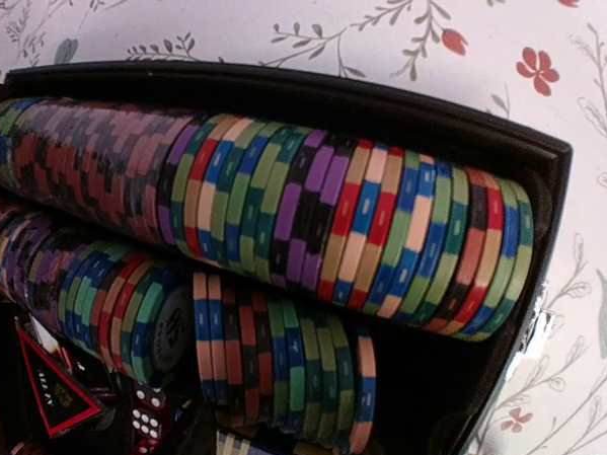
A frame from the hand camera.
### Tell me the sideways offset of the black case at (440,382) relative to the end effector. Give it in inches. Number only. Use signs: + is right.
1.6

